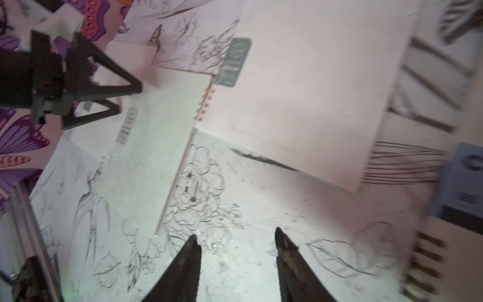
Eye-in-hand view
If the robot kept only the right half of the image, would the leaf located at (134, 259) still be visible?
no

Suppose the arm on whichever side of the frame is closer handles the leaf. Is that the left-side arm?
yes

